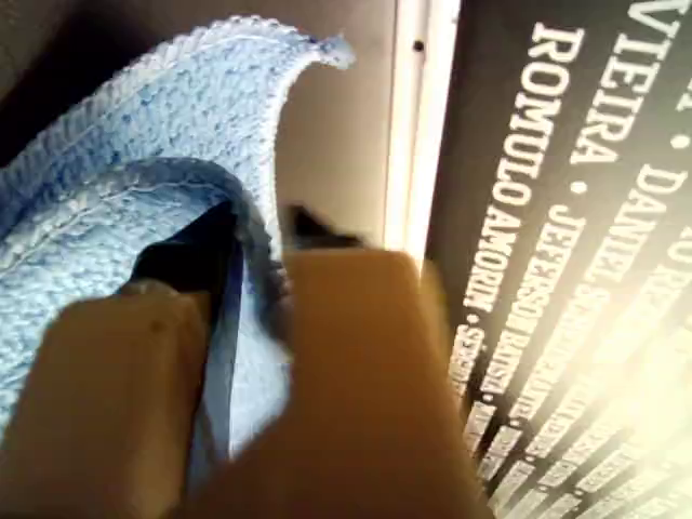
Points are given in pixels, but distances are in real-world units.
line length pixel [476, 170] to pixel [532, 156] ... 0.042 m
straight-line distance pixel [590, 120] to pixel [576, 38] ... 0.058 m
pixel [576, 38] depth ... 0.313 m
